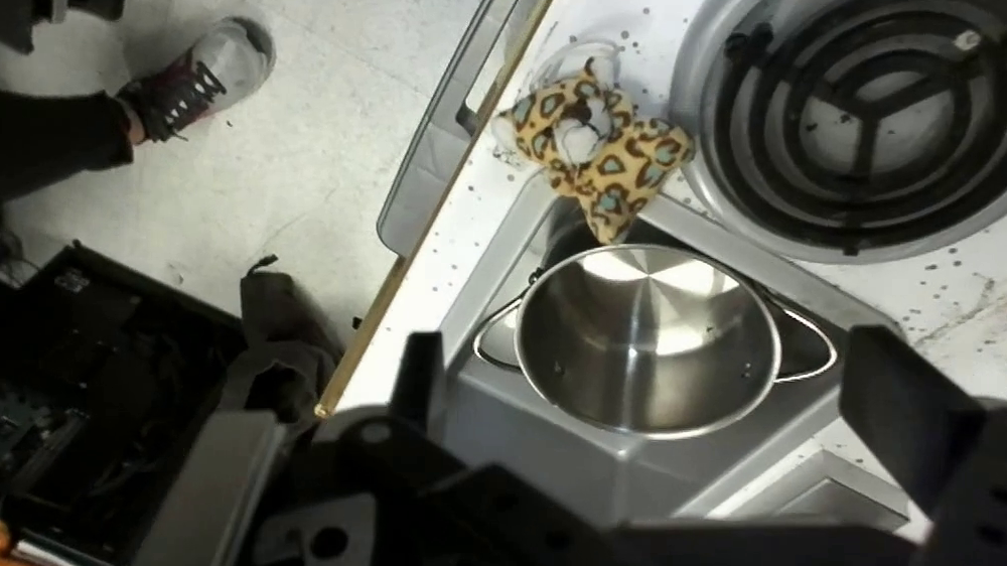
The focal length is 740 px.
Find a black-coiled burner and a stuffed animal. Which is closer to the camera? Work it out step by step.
Black-coiled burner: pixel (926, 42), depth ~ 23.5 cm
Stuffed animal: pixel (608, 153), depth ~ 27.1 cm
Compare the depths: 23.5 < 27.1
Answer: black-coiled burner
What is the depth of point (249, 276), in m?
1.177
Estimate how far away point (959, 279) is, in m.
0.295
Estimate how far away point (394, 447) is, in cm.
10.5
